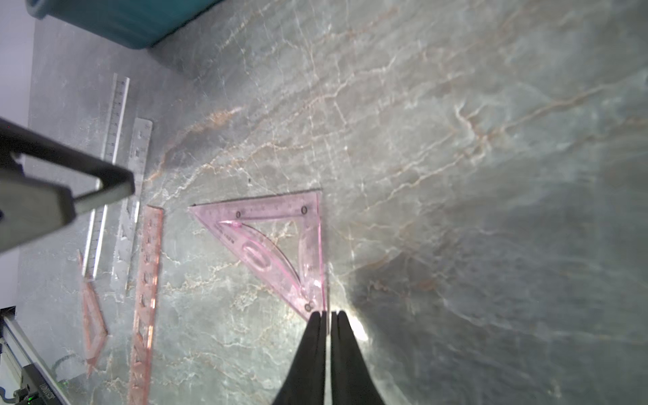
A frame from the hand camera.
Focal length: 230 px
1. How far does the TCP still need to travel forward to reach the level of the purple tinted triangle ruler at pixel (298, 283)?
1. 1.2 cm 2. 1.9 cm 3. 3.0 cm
3
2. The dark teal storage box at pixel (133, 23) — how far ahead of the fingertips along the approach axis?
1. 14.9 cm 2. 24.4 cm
1
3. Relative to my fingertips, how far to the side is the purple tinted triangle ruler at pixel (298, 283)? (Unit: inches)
Left 0.6 in.
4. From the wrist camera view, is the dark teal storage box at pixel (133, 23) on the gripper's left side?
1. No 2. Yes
2
